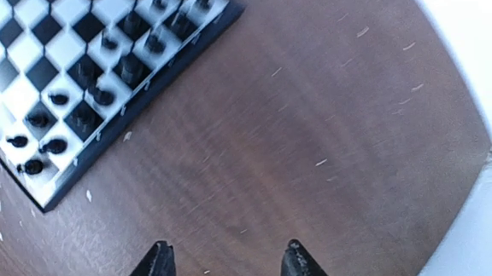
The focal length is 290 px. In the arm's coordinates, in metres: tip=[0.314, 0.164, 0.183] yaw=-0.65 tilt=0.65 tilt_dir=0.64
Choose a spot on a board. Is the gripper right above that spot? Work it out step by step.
Board: pixel (84, 33)
Spot straight below the gripper: (189, 197)
Error right in the image ≈ -0.103 m
Error up in the image ≈ 0.150 m
Image right, in the arm's axes = (cos(yaw), sin(yaw)) = (cos(-0.65), sin(-0.65)) = (0.796, -0.605)
Image up, in the arm's axes = (-sin(yaw), cos(yaw)) = (0.605, 0.796)
Move = error right × image right + error up × image up = -0.103 × (0.796, -0.605) + 0.150 × (0.605, 0.796) = (0.009, 0.182) m
Goal = tip + move = (0.314, 0.164) + (0.009, 0.182) = (0.323, 0.346) m
Distance to move = √(0.009² + 0.182²) = 0.182 m
Lined up (within 0.02 m)? 0.182 ≥ 0.02, so no
